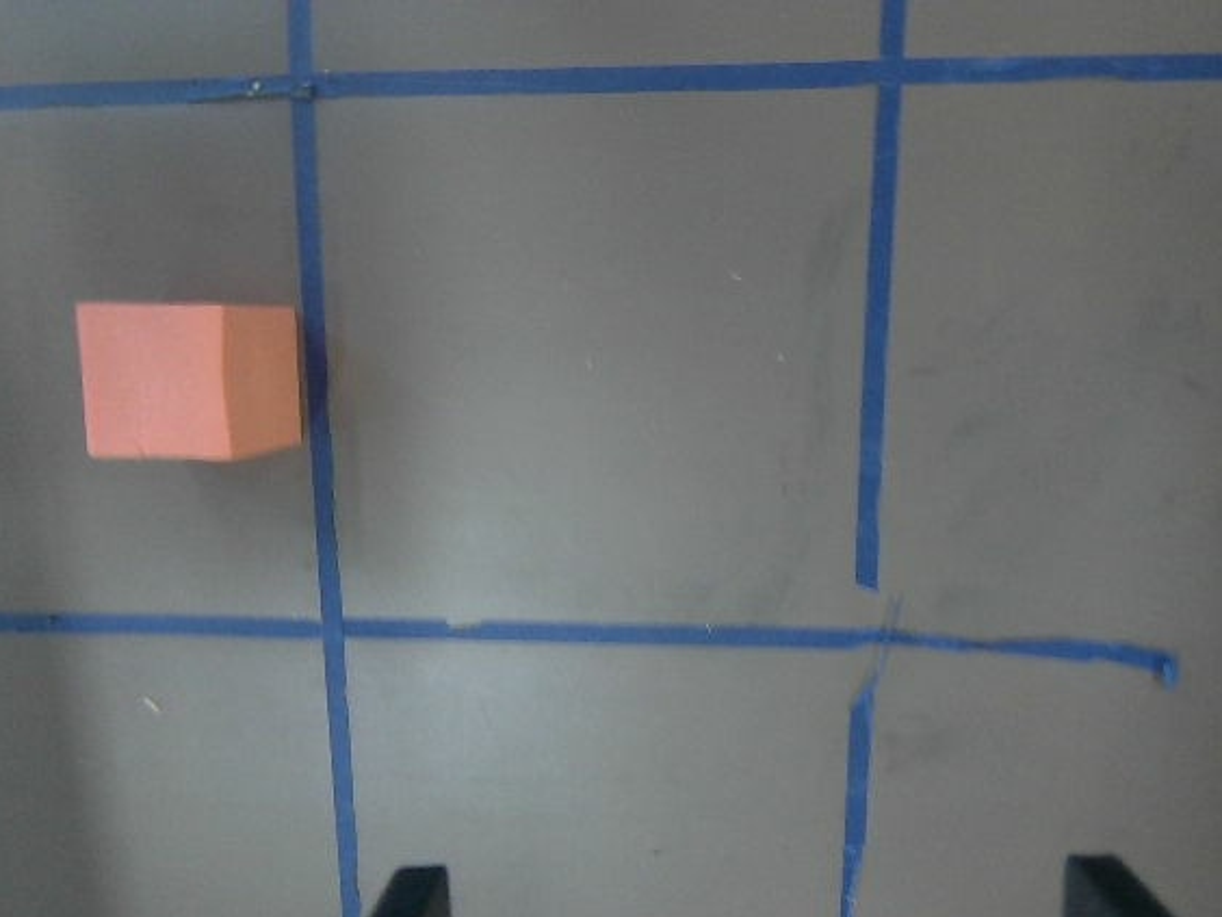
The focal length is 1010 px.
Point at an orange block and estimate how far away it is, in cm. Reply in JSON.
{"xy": [187, 380], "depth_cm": 39.0}
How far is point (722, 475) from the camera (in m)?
0.441
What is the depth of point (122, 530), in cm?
47.0
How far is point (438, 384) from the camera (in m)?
0.443
